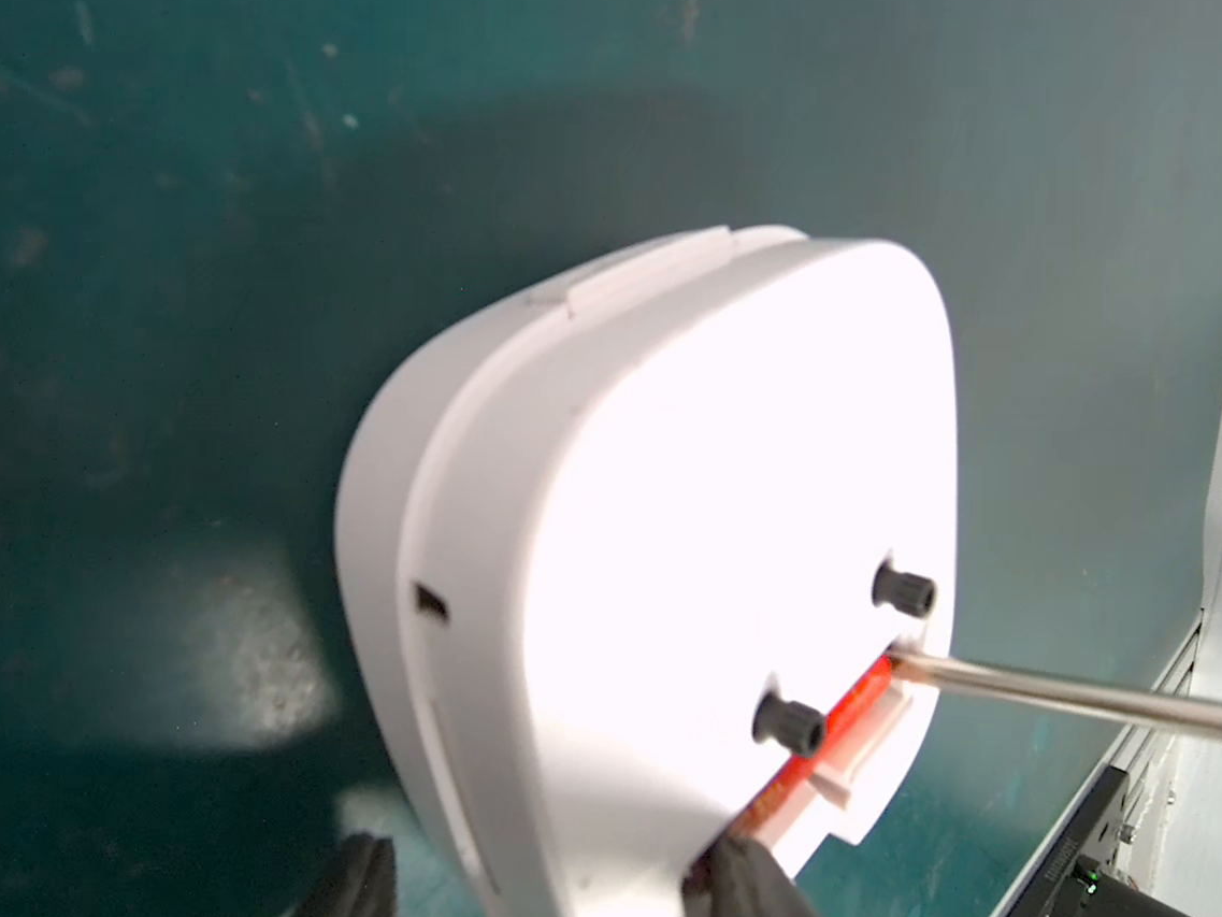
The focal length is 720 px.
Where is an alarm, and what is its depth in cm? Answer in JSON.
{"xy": [648, 572], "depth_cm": 7.2}
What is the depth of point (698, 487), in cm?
7.5
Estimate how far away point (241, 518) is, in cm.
8.2
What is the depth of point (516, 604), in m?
0.064
